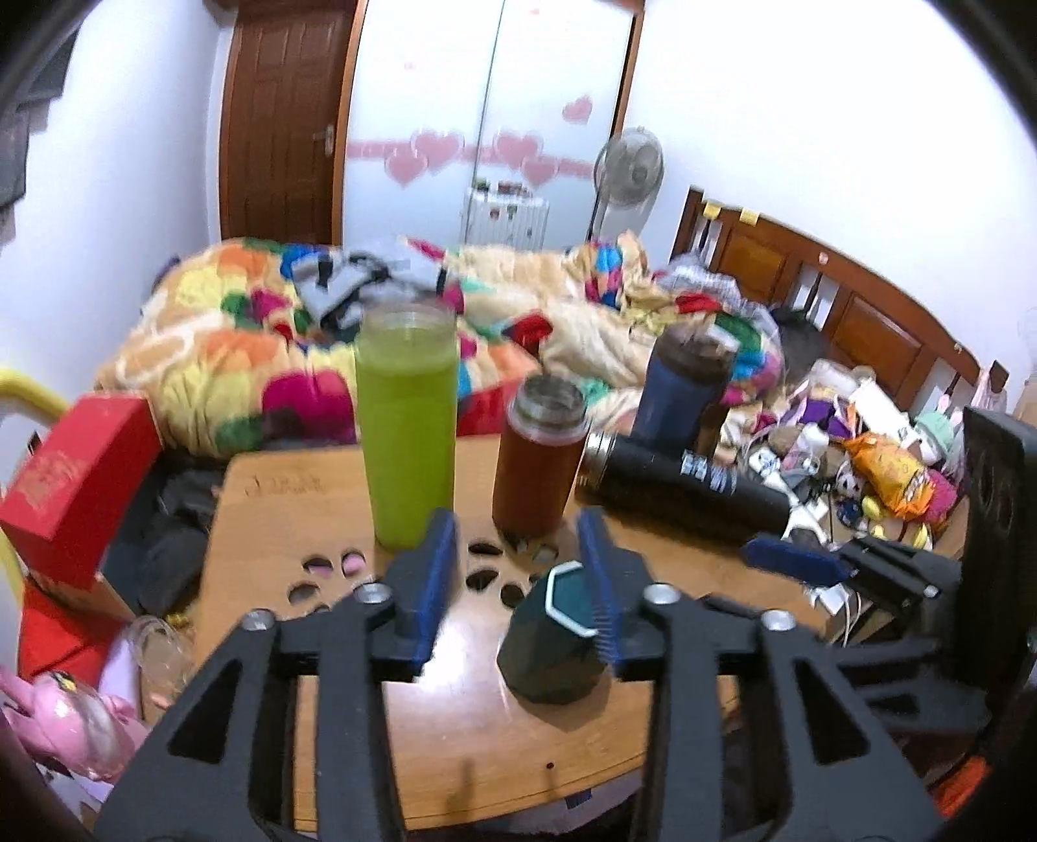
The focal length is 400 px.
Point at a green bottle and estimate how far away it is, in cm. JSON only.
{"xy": [405, 343], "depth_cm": 19.5}
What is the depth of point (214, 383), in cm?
42.6
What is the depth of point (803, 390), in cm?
87.8
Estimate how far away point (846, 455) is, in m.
0.685
